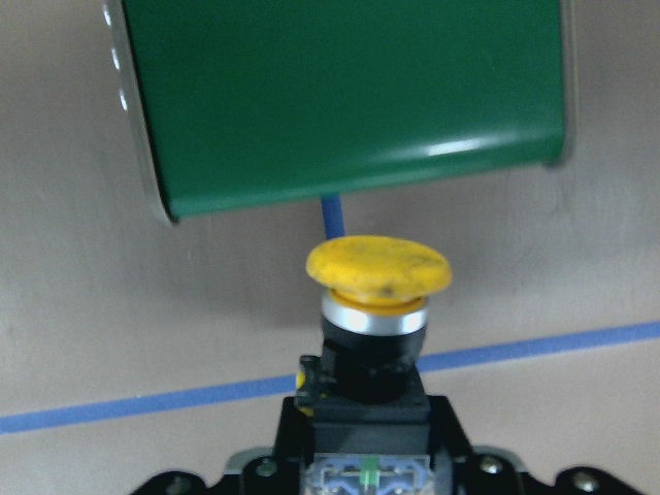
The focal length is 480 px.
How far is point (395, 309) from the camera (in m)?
0.14
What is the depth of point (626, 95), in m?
0.25
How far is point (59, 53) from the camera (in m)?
0.23
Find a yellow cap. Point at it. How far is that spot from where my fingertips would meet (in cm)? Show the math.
Where the fingertips would meet: at (369, 420), depth: about 16.0 cm
Yellow cap: at (372, 272), depth: about 14.4 cm
Forward = object depth - fingertip depth = 14.4 - 16.0 = -1.6 cm
Right of the fingertips: about 0.0 cm
Down from the fingertips: about -5.1 cm
Total distance = sqrt(forward^2 + right^2 + down^2) = sqrt((-1.6)^2 + 0.0^2 + (-5.1)^2) = 5.3 cm
